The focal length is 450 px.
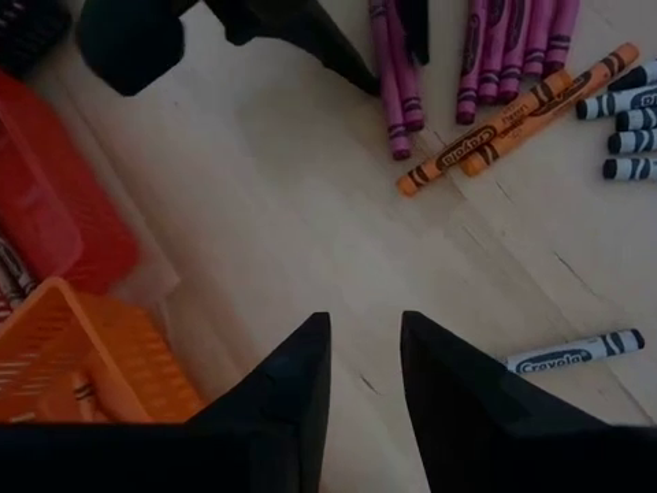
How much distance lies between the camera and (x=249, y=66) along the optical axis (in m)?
0.239

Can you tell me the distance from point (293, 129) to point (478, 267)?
4.47 inches

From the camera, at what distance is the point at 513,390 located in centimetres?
6.7

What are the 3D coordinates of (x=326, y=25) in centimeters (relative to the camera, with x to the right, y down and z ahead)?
(-0.1, -9.0, 18.1)

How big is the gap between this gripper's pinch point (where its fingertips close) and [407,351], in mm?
15

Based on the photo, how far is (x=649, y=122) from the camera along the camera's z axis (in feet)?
0.592

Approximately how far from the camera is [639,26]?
191 millimetres

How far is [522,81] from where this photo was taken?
0.201m

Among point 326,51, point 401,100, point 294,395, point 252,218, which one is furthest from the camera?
point 252,218

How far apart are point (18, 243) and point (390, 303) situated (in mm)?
228

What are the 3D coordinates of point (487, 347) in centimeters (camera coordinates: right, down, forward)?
(7.0, 4.4, 19.6)

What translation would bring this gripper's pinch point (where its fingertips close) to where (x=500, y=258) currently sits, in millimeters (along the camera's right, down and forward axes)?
(67, -14, 89)

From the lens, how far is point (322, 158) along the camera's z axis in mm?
224

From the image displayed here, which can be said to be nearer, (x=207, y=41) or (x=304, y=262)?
(x=304, y=262)

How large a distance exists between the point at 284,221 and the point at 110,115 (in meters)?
0.129

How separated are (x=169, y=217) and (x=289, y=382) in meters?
0.197

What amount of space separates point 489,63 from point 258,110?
0.115 m

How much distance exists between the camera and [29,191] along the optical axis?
0.884 ft

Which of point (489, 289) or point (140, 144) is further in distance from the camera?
point (140, 144)

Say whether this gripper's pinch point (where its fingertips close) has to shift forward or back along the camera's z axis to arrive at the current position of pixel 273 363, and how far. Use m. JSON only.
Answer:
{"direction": "back", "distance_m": 0.034}

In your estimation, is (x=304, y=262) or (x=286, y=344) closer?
(x=286, y=344)

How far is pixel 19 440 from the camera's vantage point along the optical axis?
35 mm

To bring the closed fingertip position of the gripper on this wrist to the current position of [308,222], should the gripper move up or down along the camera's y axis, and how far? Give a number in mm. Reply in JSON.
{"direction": "up", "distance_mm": 31}

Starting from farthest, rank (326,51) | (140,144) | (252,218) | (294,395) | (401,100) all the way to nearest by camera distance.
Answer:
(140,144), (252,218), (401,100), (326,51), (294,395)

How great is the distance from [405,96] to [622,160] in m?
0.094

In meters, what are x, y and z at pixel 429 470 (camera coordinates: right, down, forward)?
(0.020, 0.043, 0.086)

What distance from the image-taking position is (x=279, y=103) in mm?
233
